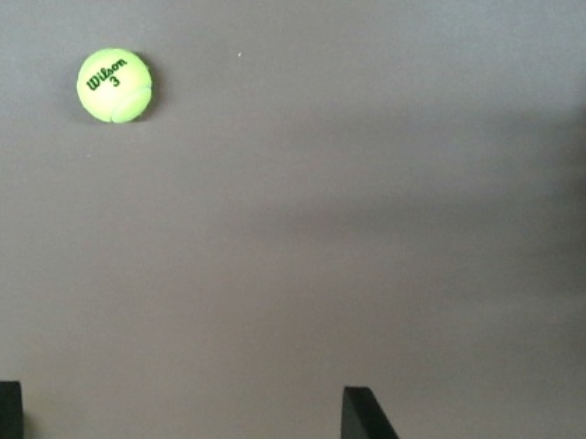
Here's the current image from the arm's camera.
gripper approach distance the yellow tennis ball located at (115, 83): 34 cm
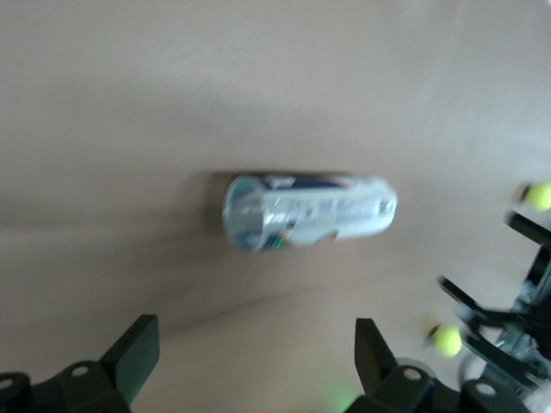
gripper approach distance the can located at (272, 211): 14 cm
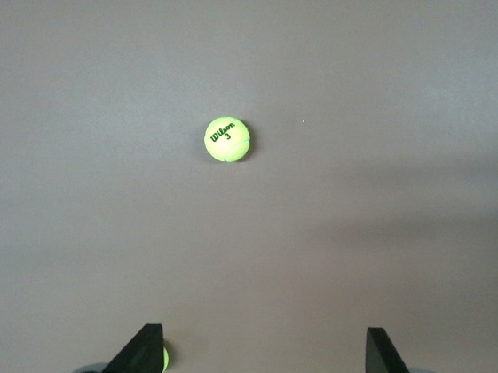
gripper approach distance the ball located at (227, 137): 36 cm
